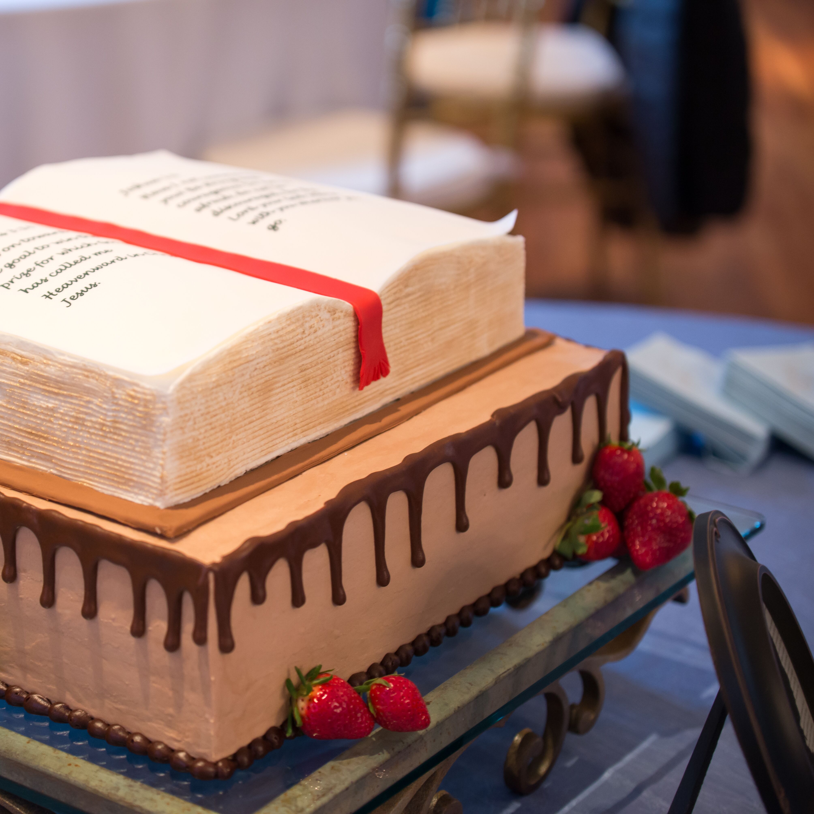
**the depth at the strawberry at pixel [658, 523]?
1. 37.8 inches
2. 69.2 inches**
1.

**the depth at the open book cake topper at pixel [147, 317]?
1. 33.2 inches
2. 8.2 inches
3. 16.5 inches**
1.

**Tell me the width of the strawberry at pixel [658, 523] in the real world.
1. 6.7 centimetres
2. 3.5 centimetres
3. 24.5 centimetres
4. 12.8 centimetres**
2.

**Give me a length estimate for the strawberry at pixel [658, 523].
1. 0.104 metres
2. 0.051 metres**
2.

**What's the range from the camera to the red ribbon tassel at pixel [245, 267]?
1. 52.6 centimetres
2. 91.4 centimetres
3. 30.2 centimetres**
2.

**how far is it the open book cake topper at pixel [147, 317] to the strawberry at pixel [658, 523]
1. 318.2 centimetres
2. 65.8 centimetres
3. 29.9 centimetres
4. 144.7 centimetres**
3.

